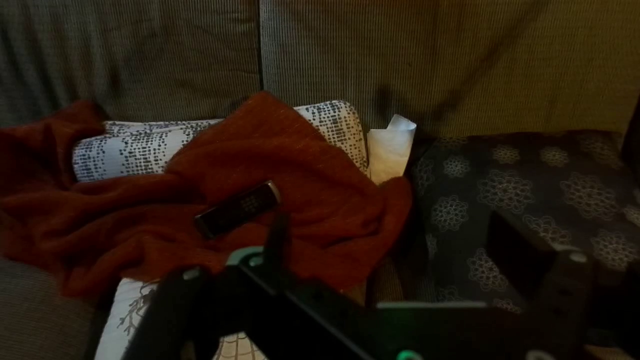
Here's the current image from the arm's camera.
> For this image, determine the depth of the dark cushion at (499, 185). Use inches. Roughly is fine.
28 inches
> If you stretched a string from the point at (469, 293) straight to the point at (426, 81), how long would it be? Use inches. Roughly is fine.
17 inches
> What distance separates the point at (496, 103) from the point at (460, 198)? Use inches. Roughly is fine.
9 inches
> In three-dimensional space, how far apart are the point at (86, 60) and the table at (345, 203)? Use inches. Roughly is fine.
Not in frame
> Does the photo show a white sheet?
Yes
